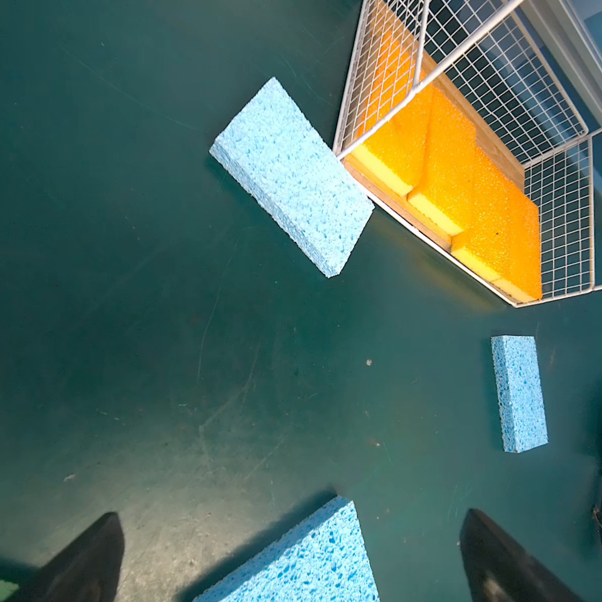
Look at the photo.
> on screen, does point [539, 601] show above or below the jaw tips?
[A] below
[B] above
[A]
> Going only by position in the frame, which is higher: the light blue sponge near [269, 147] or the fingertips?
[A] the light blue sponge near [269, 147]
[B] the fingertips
[A]
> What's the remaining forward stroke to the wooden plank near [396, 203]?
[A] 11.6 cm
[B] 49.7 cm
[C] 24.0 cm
[C]
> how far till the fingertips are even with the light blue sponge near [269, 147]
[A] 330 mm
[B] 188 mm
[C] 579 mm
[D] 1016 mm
[B]
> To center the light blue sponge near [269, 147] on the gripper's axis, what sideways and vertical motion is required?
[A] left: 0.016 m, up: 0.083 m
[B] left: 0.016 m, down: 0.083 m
[A]
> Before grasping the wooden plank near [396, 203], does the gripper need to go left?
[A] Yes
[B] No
[B]
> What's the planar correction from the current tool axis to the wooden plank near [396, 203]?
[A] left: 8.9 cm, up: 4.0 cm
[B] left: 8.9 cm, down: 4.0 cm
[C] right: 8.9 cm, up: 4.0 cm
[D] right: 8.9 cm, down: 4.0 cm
[C]
